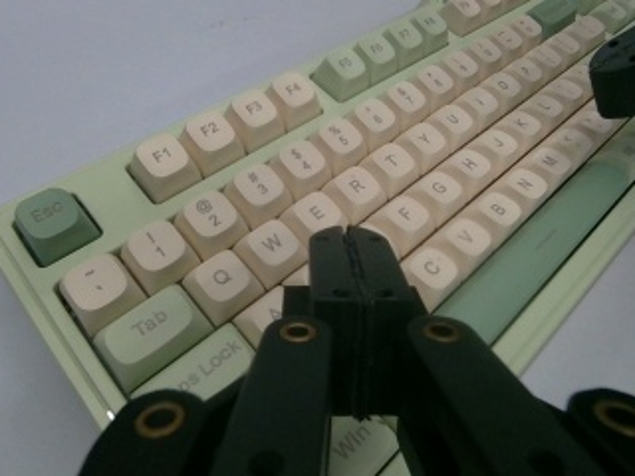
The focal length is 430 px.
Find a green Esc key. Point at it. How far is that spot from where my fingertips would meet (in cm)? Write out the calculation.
Where the fingertips would meet: at (336, 267), depth ≈ 11.4 cm
Green Esc key: at (56, 225), depth ≈ 12.3 cm
Forward = object depth - fingertip depth = 12.3 - 11.4 = 0.9 cm
Right of the fingertips ≈ -8.0 cm
Down from the fingertips ≈ -1.1 cm
Total distance = √(forward² + right² + down²) = √(0.9² + (-8.0)² + (-1.1)²) = 8.1 cm
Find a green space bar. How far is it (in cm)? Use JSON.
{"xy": [487, 302], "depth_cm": 13.3}
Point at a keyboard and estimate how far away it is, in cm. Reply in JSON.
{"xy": [429, 137], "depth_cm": 16.6}
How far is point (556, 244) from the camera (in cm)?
14.6
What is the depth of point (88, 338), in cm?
11.9
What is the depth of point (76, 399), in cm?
13.3
